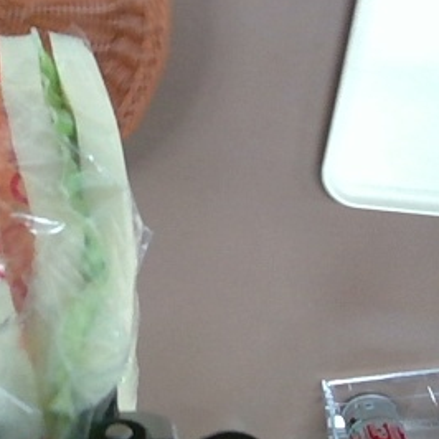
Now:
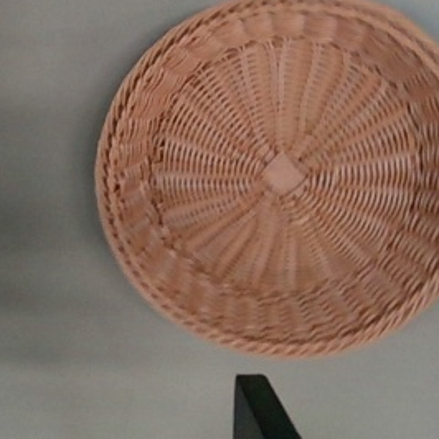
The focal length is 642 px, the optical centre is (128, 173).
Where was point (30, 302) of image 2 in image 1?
out of view
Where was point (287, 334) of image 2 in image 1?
out of view
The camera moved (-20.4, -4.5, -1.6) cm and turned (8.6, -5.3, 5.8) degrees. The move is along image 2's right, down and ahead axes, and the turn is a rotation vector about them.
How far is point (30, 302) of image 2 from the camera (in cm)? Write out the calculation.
In image 1: out of view, so can't triangulate
Depth ≈ 61.6 cm
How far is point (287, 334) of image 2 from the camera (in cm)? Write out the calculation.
In image 1: out of view, so can't triangulate
Depth ≈ 53.2 cm
